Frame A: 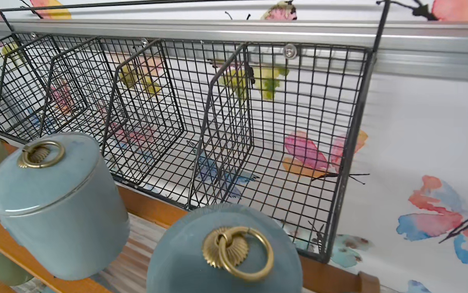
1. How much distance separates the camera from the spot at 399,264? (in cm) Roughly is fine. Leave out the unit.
42
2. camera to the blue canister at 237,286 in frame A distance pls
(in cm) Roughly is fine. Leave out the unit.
11
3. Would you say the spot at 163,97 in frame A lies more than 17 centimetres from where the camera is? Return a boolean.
true
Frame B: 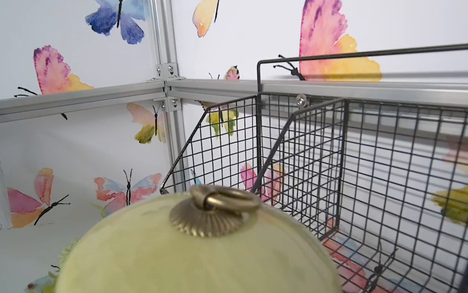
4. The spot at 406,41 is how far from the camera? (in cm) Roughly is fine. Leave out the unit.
24
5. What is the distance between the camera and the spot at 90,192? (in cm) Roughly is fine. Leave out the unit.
49
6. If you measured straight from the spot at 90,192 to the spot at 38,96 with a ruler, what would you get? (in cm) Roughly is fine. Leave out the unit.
19
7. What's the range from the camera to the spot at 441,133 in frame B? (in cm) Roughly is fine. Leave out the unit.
22
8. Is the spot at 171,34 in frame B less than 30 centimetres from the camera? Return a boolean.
false
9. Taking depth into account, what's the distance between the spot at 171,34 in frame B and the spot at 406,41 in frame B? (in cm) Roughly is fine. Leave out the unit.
40
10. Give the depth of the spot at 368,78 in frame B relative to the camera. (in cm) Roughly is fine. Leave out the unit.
26
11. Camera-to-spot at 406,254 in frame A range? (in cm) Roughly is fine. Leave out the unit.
40
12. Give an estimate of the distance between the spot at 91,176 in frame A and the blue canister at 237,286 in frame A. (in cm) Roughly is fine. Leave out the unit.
13
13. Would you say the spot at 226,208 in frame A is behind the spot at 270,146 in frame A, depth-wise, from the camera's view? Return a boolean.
false
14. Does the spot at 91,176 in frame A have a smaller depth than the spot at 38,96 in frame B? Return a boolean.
true
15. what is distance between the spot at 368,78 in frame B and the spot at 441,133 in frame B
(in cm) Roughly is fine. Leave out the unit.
7
